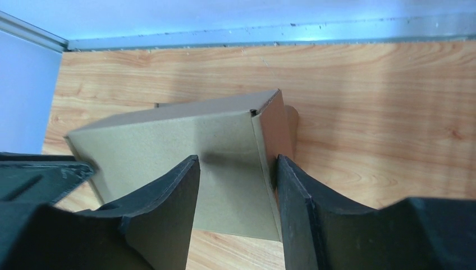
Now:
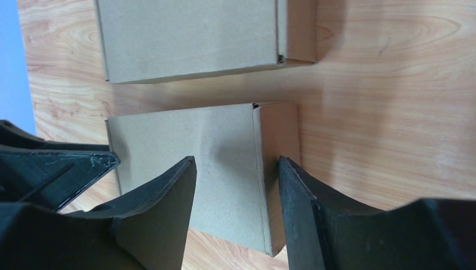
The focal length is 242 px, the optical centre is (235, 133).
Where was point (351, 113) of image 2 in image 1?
hidden
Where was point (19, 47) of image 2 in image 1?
[41, 122]
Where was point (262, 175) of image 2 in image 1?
moved
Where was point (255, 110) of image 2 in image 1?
moved
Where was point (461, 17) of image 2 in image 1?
[360, 173]
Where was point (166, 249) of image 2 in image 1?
on the gripper
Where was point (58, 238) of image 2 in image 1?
on the gripper
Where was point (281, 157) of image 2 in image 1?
on the gripper
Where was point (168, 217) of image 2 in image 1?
on the gripper
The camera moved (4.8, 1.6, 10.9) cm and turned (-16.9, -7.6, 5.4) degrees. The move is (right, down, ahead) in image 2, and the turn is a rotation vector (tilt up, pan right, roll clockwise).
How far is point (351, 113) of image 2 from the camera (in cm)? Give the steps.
Same point in image 1: hidden, so can't triangulate
Depth ~ 16.0 cm
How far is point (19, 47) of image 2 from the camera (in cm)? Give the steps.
Same point in image 1: (41, 122)
Lens distortion: small
Without the rotation = (41, 122) rotated by (16.9, 7.6, -5.4) degrees = (78, 68)
Disparity in x = 78 - 19 = 59 px
Pixels from centre = 78 - 235 = -157 px
Depth = (focal length * move right - pixels from centre * move ahead) / disparity = (242 * 4.8 - (-157) * 10.9) / 59 = (1161.6 - (-1711.3)) / 59 = 2872.9 / 59 = 48.7 cm
